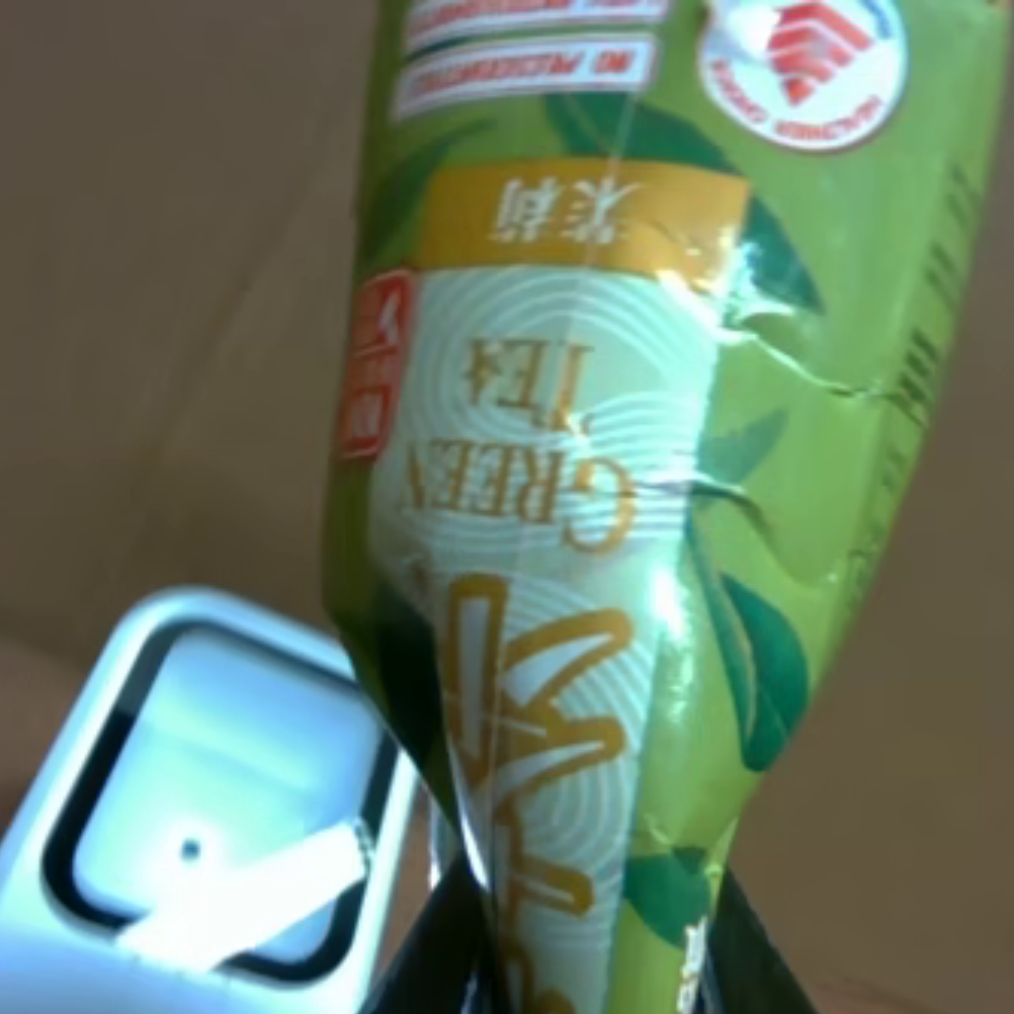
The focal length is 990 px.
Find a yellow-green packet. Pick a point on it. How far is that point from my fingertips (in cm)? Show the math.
Where the fingertips would meet: at (584, 904), depth ~ 9.5 cm
Yellow-green packet: at (672, 183), depth ~ 7.3 cm
Ahead = object depth - fingertip depth = 7.3 - 9.5 = -2.2 cm
Right of the fingertips ~ 0.7 cm
Down from the fingertips ~ -6.1 cm
Straight-line distance = sqrt(ahead**2 + right**2 + down**2) = sqrt((-2.2)**2 + 0.7**2 + (-6.1)**2) = 6.5 cm
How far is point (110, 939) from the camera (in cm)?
19.9
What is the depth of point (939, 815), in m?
0.411
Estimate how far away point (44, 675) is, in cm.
31.6
